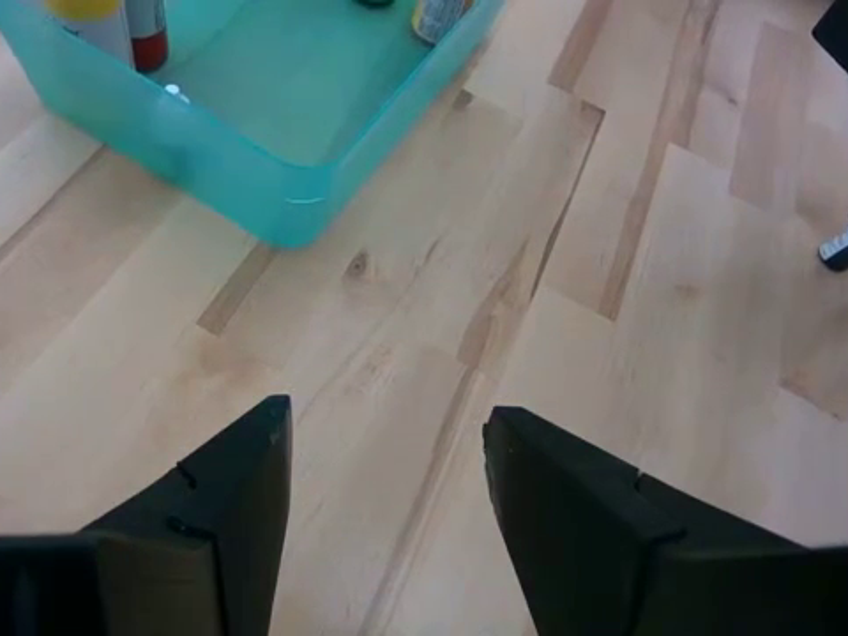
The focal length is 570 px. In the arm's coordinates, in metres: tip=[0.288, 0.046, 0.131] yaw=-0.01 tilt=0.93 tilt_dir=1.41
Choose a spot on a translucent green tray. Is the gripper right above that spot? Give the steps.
Translucent green tray: pixel (287, 168)
Going straight down, the gripper lands at: (306, 552)
Offset right in the image ≈ -0.020 m
Offset up in the image ≈ 0.125 m
Image right, in the arm's axes = (cos(yaw), sin(yaw)) = (cos(-0.01), sin(-0.01)) = (1.000, -0.010)
Image up, in the arm's axes = (-sin(yaw), cos(yaw)) = (0.010, 1.000)
Move = offset right · image right + offset up · image up = -0.020 · (1.000, -0.010) + 0.125 · (0.010, 1.000) = (-0.019, 0.125) m
Target = tip + move = (0.288, 0.046) + (-0.019, 0.125) = (0.269, 0.171) m
Length of the move = √((-0.019)² + 0.125²) = 0.126 m
Lined up (within 0.02 m)? 0.126 ≥ 0.02, so no
